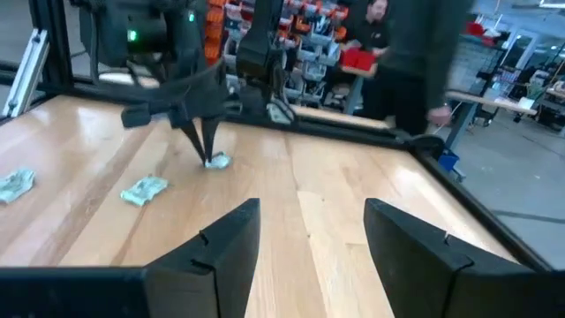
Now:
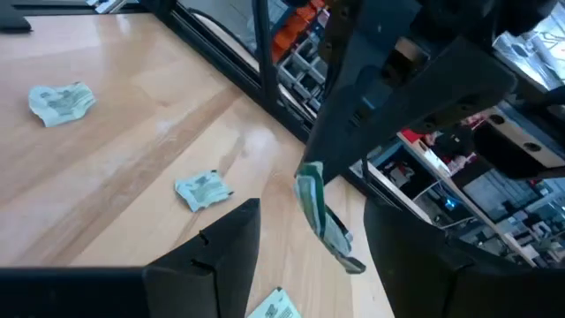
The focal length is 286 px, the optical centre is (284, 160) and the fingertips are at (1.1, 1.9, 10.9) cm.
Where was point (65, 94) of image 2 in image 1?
[12, 178]
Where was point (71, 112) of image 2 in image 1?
[21, 187]
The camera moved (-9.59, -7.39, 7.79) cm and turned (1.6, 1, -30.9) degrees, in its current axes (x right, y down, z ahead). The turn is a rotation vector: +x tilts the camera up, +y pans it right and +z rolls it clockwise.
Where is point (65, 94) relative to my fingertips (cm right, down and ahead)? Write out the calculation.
In image 1: (12, 178)
Lens distortion: small
Corrected for the turn = (12, 178) rotated by (-1.6, -1, 30.9) degrees = (32, 41)
Parallax in y = 41 - 94 = -53 px
Pixels from centre = 41 - 160 = -119 px
Depth = (focal length * move down - pixels from centre * move ahead) / parallax = (286 * (-7.39) - (-119) * 7.79) / (-53) = (-2113.54 - (-927.01)) / (-53) = -1186.53 / (-53) = 22.4 cm
Right of the camera ≈ -17.4 cm
Down from the camera ≈ -5.2 cm
From the fingertips = (right, down, depth) - fingertips = (-17.4, -5.2, 22.4) - (1.1, 1.9, 10.9) = (-18.5, -7.1, 11.5) cm
Is that point where the fingertips would close? no
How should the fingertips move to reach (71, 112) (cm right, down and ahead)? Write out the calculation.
In image 1: (21, 187)
Lens distortion: small
Corrected for the turn = (21, 187) rotated by (-1.6, -1, 30.9) degrees = (35, 53)
Parallax in y = 53 - 112 = -59 px
Pixels from centre = 53 - 160 = -107 px
Depth = (focal length * move down - pixels from centre * move ahead) / parallax = (286 * (-7.39) - (-107) * 7.79) / (-59) = (-2113.54 - (-833.53)) / (-59) = -1280.01 / (-59) = 21.7 cm
Right of the camera ≈ -16.4 cm
Down from the camera ≈ -3.7 cm
From the fingertips = (right, down, depth) - fingertips = (-16.4, -3.7, 21.7) - (1.1, 1.9, 10.9) = (-17.5, -5.6, 10.8) cm
Is that point where the fingertips would close? no
